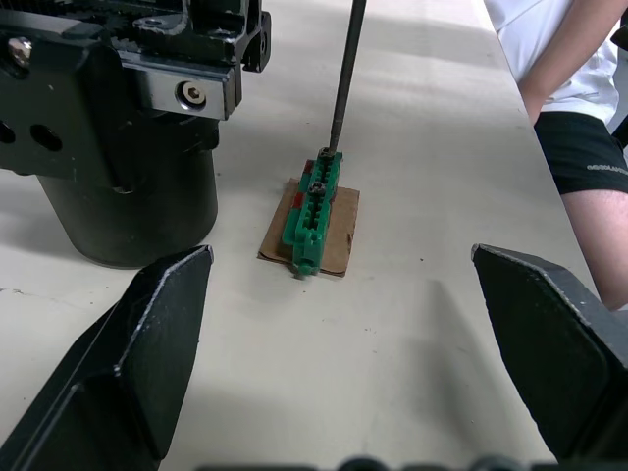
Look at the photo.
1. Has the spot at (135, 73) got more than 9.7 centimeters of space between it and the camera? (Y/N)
N
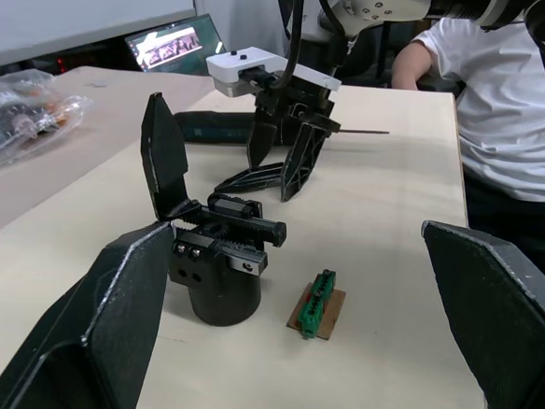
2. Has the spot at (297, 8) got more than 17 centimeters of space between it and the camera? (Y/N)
Y
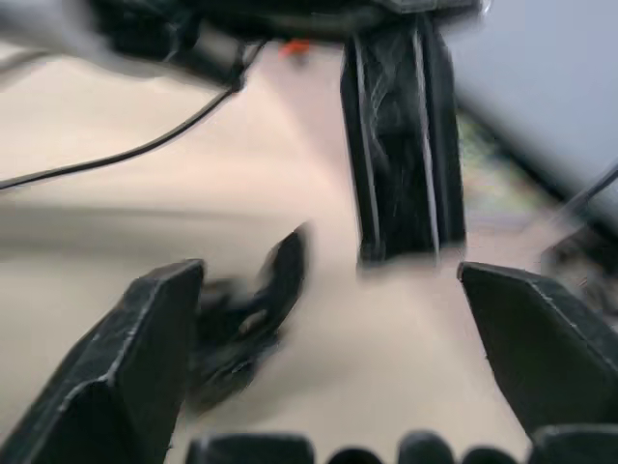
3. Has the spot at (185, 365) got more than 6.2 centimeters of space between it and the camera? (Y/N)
Y
